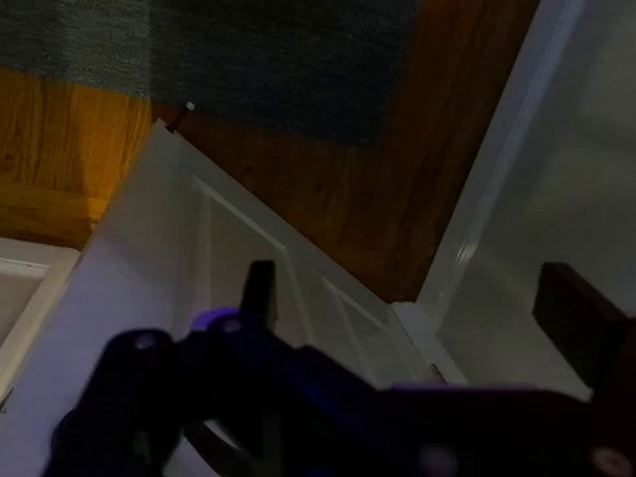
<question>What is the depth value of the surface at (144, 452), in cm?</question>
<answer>8.3 cm</answer>
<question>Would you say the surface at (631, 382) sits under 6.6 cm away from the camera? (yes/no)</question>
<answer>no</answer>
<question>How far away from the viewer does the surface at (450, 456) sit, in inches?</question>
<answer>2.7 in</answer>
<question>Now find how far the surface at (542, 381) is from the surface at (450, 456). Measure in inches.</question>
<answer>36.5 in</answer>
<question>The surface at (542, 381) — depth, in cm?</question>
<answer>88.1 cm</answer>
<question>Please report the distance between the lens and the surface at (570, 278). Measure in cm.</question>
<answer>14.3 cm</answer>
